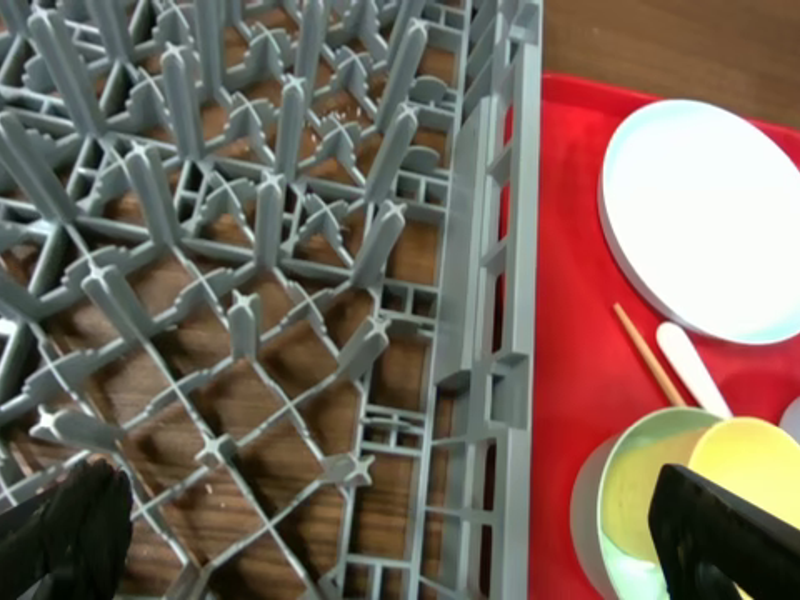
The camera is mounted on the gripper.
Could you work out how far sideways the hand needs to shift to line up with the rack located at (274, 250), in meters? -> That's 0.059 meters left.
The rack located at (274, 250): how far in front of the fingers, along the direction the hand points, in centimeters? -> 18.6 centimeters ahead.
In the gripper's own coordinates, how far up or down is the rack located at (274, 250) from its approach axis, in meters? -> Shift 0.025 meters down.
